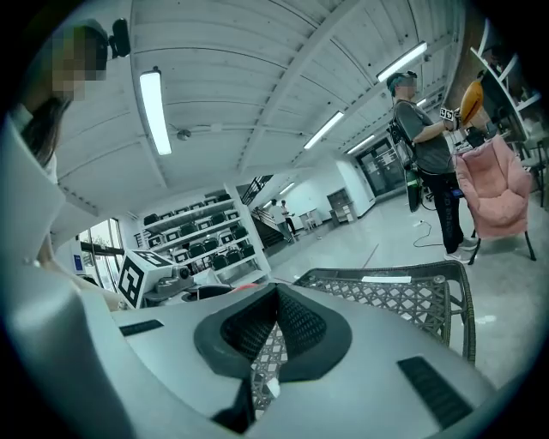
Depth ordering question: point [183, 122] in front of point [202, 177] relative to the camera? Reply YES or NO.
YES
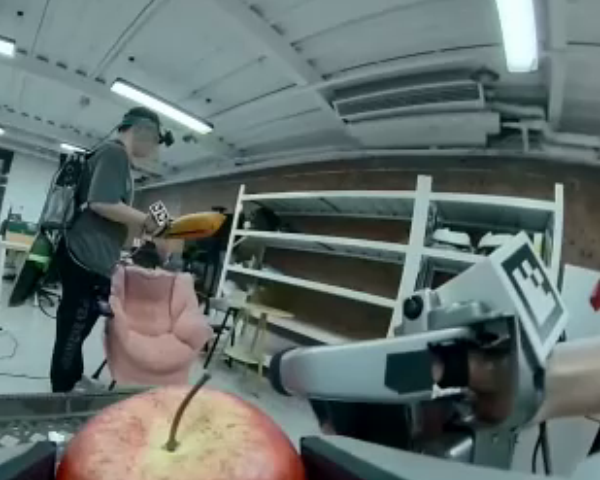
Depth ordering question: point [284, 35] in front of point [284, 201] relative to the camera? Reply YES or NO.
YES
